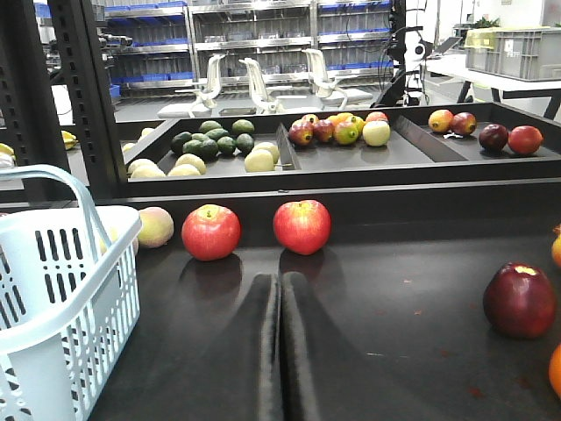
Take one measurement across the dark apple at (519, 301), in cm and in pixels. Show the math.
Physical size ~ 8.4 cm
Edges: (517, 338), (522, 263)
Size in pixels = sqrt((522 - 517)**2 + (338 - 263)**2) = 75 px
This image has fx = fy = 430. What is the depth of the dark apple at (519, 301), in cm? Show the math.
Distance from the camera = focal length * physical size / size in pixels = 430 * 8.4 / 75 = 48.2 cm
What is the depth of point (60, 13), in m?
0.752
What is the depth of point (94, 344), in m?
0.439
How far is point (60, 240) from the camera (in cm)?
58.6
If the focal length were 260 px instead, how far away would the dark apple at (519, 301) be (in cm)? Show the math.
Distance from the camera = focal length * physical size / size in pixels = 260 * 8.4 / 75 = 29.1 cm
